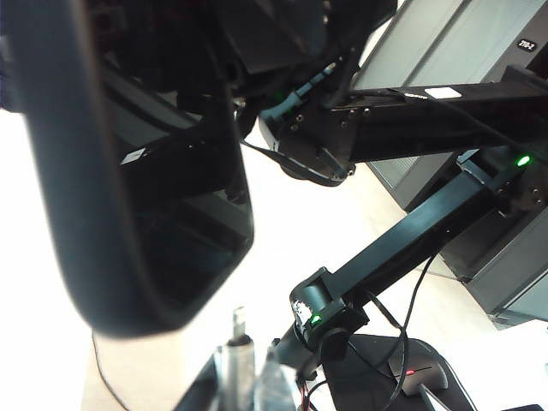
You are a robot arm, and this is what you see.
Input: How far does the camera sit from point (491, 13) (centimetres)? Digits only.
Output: 322.1
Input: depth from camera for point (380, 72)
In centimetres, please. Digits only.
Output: 385.2
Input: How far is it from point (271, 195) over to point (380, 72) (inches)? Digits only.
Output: 83.7
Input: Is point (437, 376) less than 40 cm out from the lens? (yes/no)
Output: no
